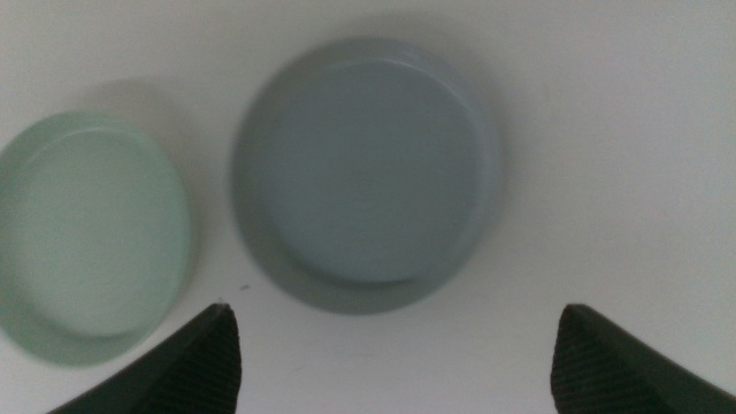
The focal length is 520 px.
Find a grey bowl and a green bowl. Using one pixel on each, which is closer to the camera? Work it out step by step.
Grey bowl: at (362, 174), depth ≈ 35.5 cm
Green bowl: at (92, 230), depth ≈ 40.2 cm
Compare the depths: 35.5 < 40.2
Closer: grey bowl
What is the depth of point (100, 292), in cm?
39.6
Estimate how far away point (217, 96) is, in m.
0.390
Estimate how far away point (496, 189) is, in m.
0.325
